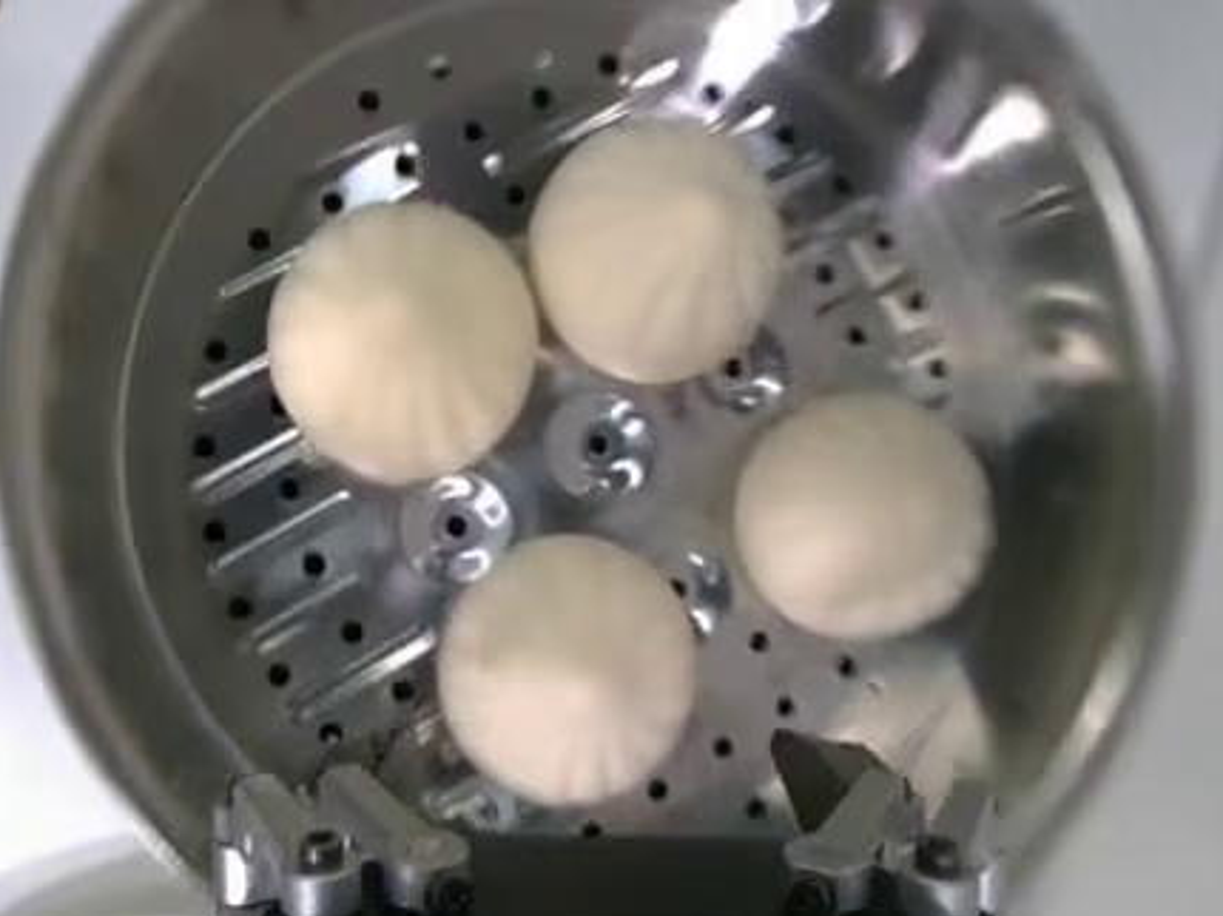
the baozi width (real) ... 7.3 cm
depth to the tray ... 27.6 cm
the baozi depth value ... 25.4 cm
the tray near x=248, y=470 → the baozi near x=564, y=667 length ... 10.9 cm
